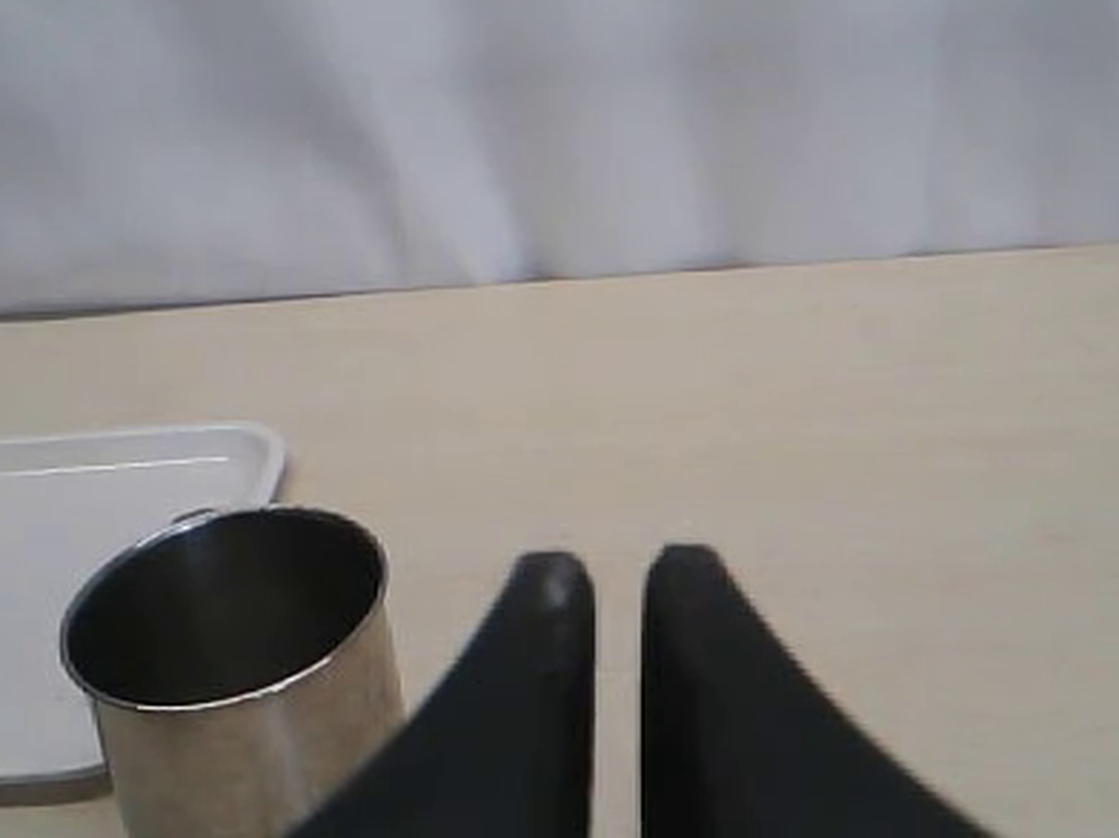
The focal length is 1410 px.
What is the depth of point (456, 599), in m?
0.49
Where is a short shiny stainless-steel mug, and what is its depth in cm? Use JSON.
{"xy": [233, 644], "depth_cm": 40.9}
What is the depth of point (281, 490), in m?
0.56
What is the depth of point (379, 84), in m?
0.68
